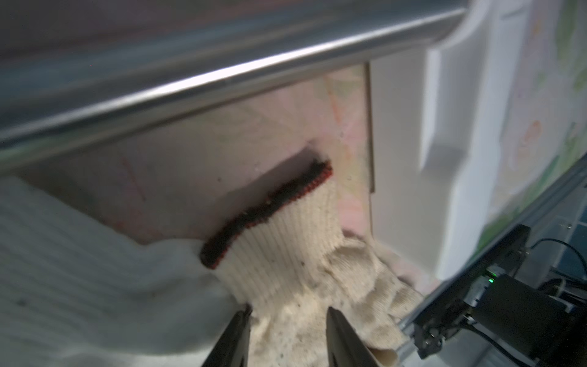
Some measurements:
Reaching the cream glove @ (282, 256) means the fingers travel 2 mm to the left, 20 mm up and 13 mm forward.
